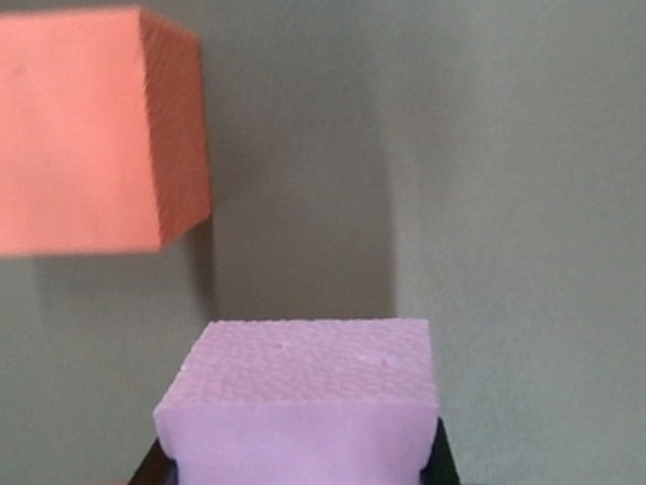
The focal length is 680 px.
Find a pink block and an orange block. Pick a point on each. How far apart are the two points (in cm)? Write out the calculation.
Pink block: pixel (296, 426), depth ≈ 12.9 cm
Orange block: pixel (58, 119), depth ≈ 16.9 cm
Offset across the image ≈ 9.0 cm
Depth offset = 16.9 - 12.9 = 4.0 cm
Straight-line distance = sqrt(offset across the image^2 + depth offset^2) = sqrt(9.0^2 + 4.0^2) = 9.8 cm
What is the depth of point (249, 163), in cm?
22.9
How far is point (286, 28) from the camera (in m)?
0.222
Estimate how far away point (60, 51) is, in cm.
16.6
